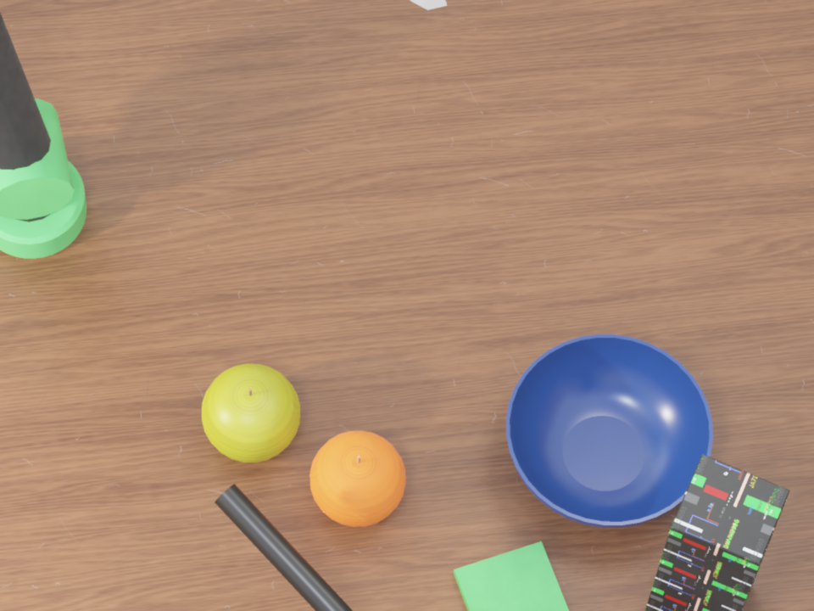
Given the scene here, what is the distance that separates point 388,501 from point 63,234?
14.68 inches

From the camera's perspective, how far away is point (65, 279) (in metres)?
2.54

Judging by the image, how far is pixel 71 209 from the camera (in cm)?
252.7

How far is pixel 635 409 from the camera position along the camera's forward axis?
2494 mm

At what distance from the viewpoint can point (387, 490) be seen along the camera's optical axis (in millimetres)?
2399

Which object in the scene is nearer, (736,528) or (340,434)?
(736,528)

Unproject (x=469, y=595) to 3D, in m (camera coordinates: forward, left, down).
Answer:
(2.416, -0.051, 0.235)

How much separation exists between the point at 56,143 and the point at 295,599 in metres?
0.42

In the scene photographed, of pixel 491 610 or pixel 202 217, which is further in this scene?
pixel 202 217

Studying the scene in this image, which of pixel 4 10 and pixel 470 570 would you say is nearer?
pixel 470 570

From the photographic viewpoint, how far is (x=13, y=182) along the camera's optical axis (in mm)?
2429

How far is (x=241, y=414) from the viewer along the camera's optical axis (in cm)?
240.9

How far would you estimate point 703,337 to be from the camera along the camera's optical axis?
99.71 inches

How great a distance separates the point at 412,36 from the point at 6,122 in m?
0.44

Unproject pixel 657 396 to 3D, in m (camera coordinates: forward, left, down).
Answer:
(2.486, -0.210, 0.076)

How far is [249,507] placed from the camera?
7.622 feet

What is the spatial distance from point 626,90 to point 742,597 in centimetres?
54.1
